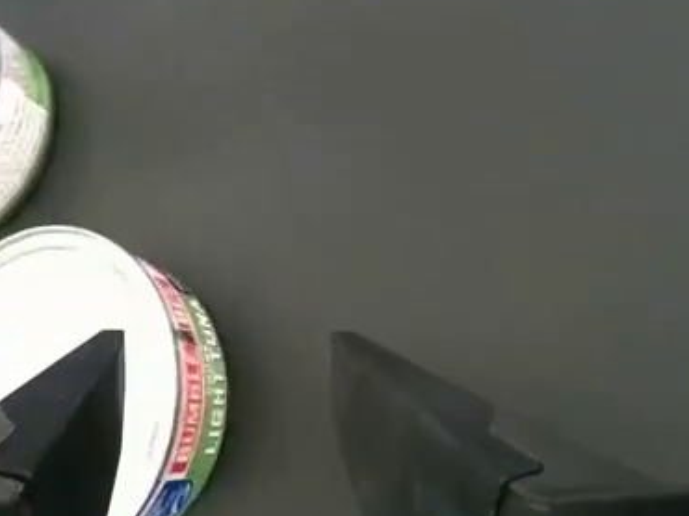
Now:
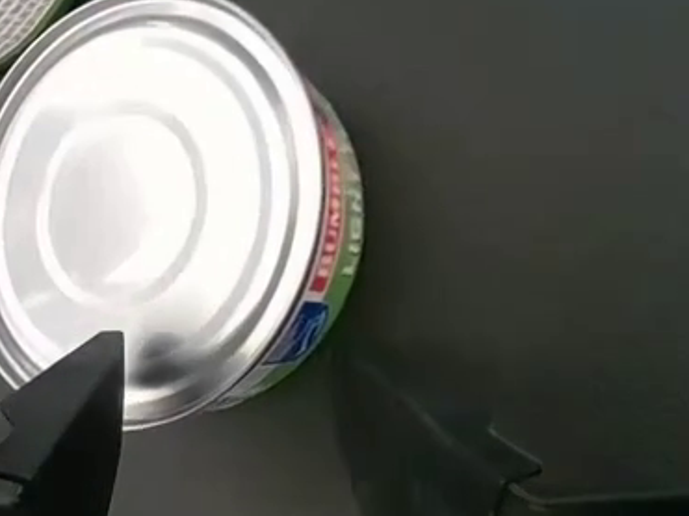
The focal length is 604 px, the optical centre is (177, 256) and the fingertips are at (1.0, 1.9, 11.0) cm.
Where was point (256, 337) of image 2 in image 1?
[131, 501]
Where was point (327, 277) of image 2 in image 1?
[187, 460]
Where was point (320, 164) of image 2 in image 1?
[176, 366]
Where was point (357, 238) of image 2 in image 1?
[218, 426]
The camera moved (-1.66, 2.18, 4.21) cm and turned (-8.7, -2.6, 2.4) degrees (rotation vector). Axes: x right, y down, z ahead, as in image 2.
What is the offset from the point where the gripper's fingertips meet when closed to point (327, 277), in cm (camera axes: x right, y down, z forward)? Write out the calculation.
Match in image 1: (187, 460)
Lens distortion: small
Without the rotation = (187, 460) rotated by (8.7, 2.6, -2.4) degrees = (220, 361)
Disparity in x = 220 − 327 = -107 px
Pixels from centre = 220 − 177 = 43 px
Depth = (focal length × move right − pixels from centre × move ahead) ÷ disparity = (604 × (-1.66) − 43 × 4.21) ÷ (-107) = (-1002.64 − 181.03) ÷ (-107) = -1183.67 ÷ (-107) = 11.1 cm
Right of the camera = (x − centre x) × depth ÷ focal length = (327 − 177) × 11.1 ÷ 604 = 2.8 cm
Down from the camera = (y − centre y) × depth ÷ focal length = (277 − 256) × 11.1 ÷ 604 = 0.4 cm
From the fingertips = (right, down, depth) − fingertips = (2.8, 0.4, 11.1) − (1.0, 1.9, 11.0) = (1.8, -1.5, 0.1) cm
If I closed now, would that point be between the fingertips? maybe
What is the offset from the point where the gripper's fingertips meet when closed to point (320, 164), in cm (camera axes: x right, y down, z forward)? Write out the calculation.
Match in image 1: (176, 366)
Lens distortion: small
Without the rotation = (176, 366) rotated by (8.7, 2.6, -2.4) degrees = (206, 273)
Disparity in x = 206 − 320 = -114 px
Pixels from centre = 206 − 177 = 29 px
Depth = (focal length × move right − pixels from centre × move ahead) ÷ disparity = (604 × (-1.66) − 29 × 4.21) ÷ (-114) = (-1002.64 − 122.09) ÷ (-114) = -1124.73 ÷ (-114) = 9.9 cm
Right of the camera = (x − centre x) × depth ÷ focal length = (320 − 177) × 9.9 ÷ 604 = 2.3 cm
Down from the camera = (y − centre y) × depth ÷ focal length = (164 − 256) × 9.9 ÷ 604 = -1.5 cm
From the fingertips = (right, down, depth) − fingertips = (2.3, -1.5, 9.9) − (1.0, 1.9, 11.0) = (1.3, -3.4, -1.1) cm
If I closed now, would that point be between the fingertips? no
